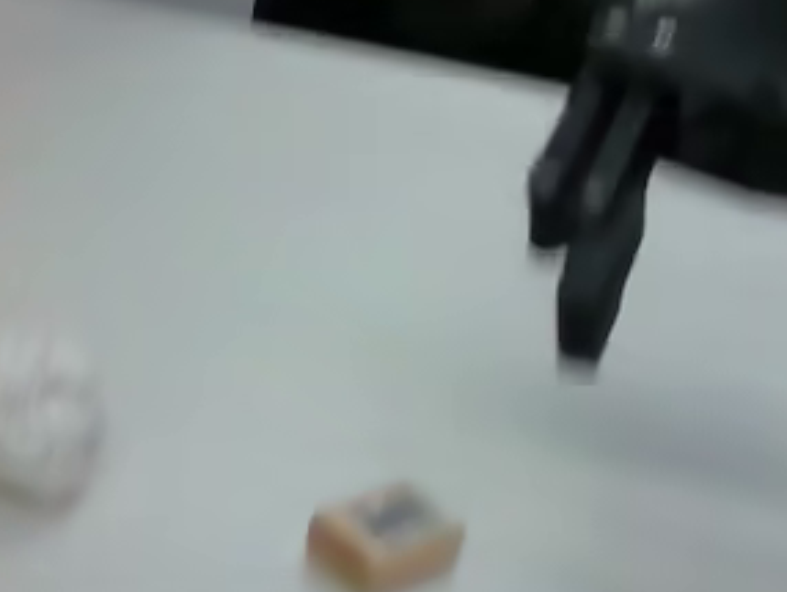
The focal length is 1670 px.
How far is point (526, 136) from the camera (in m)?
0.651
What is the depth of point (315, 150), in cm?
60.6
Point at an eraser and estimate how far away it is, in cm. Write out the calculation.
Pixel: (381, 541)
Edges: (317, 564), (450, 519)
Size in pixels = √((450 − 317)² + (564 − 519)²) = 140 px
Real size ≈ 3.4 cm
Distance from the camera = focal length × real size / size in pixels = 1670 × 3.4 / 140 = 40.6 cm
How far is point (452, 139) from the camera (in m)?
0.635
